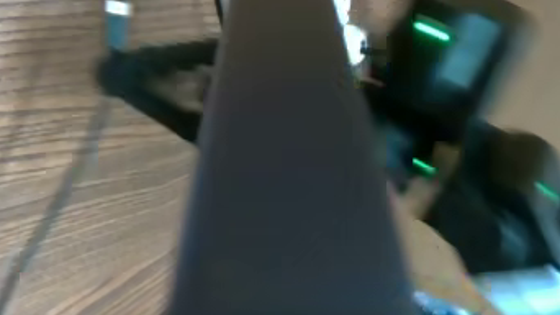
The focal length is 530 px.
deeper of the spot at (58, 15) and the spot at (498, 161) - the spot at (58, 15)
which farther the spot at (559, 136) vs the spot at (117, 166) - the spot at (559, 136)
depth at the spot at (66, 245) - 0.40 m
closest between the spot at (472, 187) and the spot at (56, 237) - the spot at (472, 187)
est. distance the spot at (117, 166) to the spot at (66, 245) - 0.07 m
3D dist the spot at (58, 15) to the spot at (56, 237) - 0.16 m
